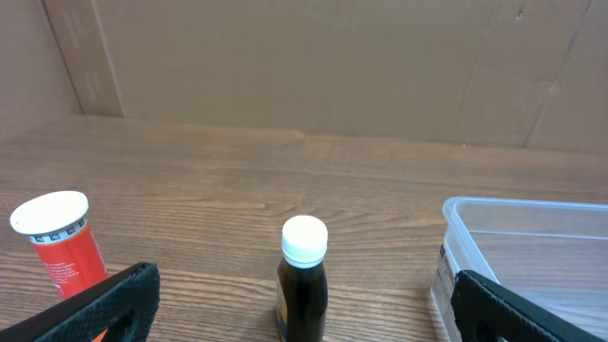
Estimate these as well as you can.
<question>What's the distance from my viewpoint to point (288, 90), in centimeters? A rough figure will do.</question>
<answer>58 centimeters</answer>
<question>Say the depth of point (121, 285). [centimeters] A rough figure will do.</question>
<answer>8 centimeters</answer>
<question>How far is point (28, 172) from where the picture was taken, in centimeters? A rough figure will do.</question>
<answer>45 centimeters</answer>
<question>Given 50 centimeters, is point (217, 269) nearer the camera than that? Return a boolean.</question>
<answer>true</answer>
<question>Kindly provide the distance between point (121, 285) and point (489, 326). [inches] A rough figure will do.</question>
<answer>4 inches</answer>
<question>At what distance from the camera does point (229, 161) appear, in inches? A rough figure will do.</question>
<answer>20 inches</answer>
